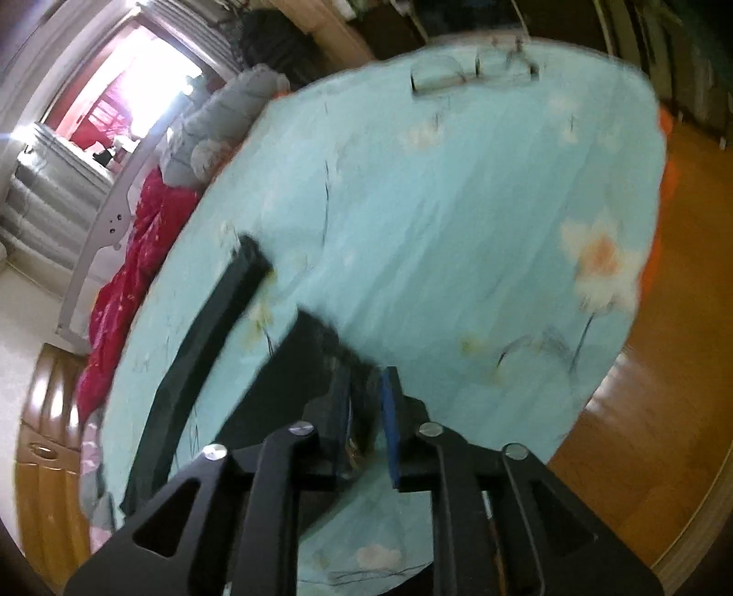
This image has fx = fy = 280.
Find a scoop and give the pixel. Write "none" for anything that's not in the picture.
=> none
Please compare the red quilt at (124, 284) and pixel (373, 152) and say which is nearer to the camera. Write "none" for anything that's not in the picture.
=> pixel (373, 152)
